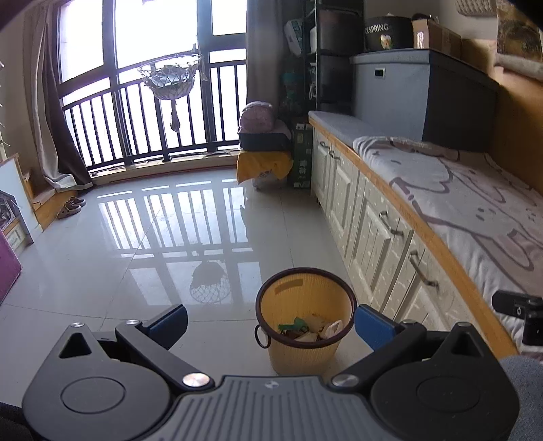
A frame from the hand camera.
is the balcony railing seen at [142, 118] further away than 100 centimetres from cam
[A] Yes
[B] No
[A]
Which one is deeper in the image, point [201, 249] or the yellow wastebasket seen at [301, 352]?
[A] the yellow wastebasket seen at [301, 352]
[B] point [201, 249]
[B]
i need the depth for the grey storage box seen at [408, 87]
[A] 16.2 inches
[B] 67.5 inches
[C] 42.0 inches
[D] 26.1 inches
[D]
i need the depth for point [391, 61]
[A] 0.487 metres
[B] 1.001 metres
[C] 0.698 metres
[C]
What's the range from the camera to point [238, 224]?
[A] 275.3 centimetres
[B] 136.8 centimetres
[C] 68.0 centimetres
[B]
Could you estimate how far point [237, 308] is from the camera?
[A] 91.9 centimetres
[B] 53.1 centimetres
[A]
